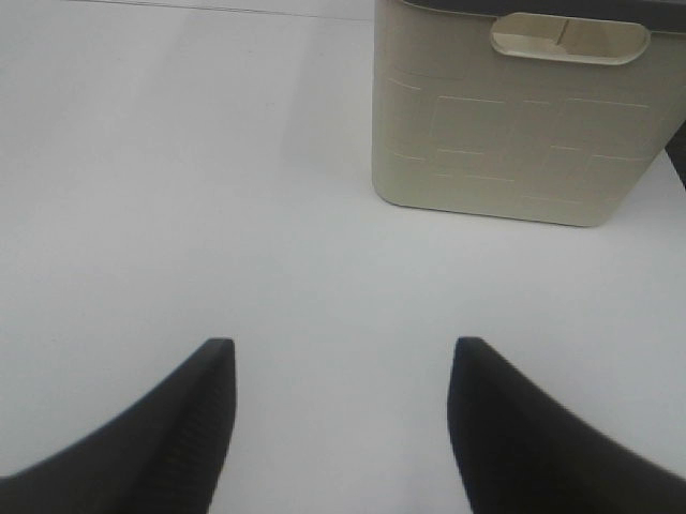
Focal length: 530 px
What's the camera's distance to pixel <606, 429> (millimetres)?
approx. 359 mm
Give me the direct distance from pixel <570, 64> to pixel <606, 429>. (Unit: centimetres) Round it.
approx. 24 cm
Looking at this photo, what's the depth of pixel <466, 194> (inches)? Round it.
approx. 18 in
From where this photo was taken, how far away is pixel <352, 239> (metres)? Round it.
approx. 0.45 m
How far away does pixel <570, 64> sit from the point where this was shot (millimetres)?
approx. 334 mm
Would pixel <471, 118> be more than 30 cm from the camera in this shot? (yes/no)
yes
